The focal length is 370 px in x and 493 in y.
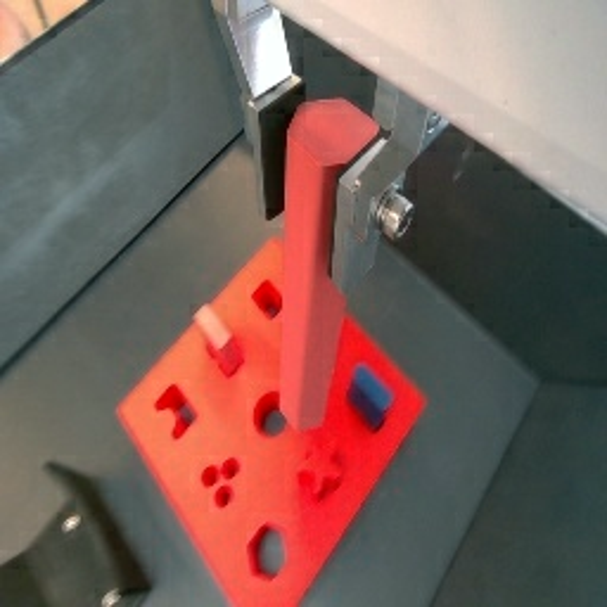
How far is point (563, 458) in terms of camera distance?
1.174ft

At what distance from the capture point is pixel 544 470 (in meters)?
0.362

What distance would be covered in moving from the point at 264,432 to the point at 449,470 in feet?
0.669

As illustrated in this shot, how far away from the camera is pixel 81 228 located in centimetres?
49.1

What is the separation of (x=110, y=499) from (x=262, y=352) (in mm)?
208

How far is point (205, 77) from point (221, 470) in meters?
0.430

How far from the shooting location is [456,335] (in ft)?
1.491

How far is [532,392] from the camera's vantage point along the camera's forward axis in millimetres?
425

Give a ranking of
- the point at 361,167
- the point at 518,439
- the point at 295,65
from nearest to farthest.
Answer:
the point at 361,167 → the point at 518,439 → the point at 295,65

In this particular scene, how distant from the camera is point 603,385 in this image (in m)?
0.377

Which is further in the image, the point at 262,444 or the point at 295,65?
the point at 295,65

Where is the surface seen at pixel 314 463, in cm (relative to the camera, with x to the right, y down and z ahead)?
(1.5, 10.2, 31.3)

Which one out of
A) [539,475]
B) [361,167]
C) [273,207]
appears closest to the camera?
[361,167]

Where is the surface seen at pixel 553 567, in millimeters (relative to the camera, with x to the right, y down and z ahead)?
(216, 167, 309)

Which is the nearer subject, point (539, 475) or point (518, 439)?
point (539, 475)

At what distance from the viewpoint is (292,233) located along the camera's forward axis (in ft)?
0.495

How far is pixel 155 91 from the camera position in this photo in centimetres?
52.4

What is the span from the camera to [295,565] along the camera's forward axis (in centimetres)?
33.1

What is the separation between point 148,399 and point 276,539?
17.3 centimetres

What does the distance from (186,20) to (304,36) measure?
201 millimetres

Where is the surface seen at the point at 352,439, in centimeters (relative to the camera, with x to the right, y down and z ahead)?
(5.5, 10.2, 36.8)

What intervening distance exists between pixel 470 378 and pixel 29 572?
502 millimetres

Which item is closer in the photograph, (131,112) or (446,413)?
(446,413)
